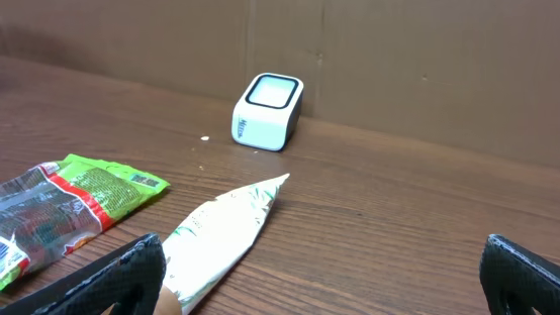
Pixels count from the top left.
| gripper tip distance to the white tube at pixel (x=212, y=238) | 231 millimetres |
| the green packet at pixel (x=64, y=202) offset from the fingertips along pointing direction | 186 millimetres |
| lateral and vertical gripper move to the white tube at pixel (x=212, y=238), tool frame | 98 millimetres left, then 139 millimetres down |
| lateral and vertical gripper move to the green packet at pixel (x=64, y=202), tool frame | 251 millimetres left, then 123 millimetres down |
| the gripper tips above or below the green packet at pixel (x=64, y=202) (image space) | below |
